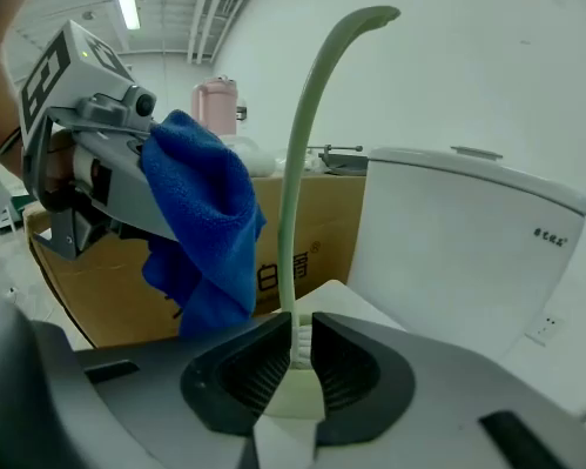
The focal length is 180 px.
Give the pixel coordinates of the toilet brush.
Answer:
(300, 168)

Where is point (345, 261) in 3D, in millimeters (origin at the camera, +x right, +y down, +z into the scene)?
(174, 90, 566)

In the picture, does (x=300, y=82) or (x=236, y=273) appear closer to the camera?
(x=236, y=273)

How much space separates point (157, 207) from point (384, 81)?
2.245ft

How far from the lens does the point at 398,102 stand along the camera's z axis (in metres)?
0.405

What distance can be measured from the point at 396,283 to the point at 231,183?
0.345 m

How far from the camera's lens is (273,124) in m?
1.065

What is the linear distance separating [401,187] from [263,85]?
136.5cm

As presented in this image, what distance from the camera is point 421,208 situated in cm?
24.4

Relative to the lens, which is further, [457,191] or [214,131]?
[214,131]

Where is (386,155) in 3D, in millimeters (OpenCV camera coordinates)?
(166, -139, 274)

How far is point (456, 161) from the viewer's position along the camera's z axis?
7.06 inches

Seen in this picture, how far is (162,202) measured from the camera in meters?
0.070

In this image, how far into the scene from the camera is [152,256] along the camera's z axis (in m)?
0.103

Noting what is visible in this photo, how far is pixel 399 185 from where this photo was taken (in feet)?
0.878

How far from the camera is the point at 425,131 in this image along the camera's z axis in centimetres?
36.7

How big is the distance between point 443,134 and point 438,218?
0.302m

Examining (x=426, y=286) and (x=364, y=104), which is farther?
(x=364, y=104)
